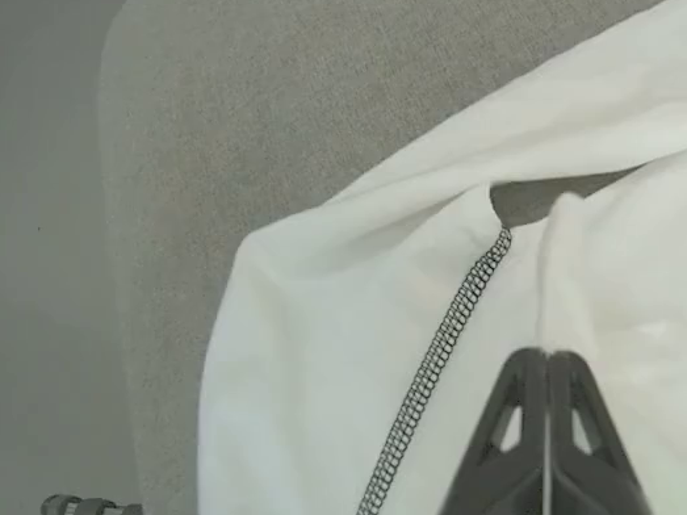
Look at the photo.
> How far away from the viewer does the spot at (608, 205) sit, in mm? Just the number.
188
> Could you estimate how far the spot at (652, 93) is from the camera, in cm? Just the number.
21.1
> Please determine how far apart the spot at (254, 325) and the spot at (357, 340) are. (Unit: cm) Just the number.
3.5
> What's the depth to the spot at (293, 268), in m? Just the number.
0.223
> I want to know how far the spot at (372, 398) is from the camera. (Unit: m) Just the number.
0.193
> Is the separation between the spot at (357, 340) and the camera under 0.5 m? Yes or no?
Yes.
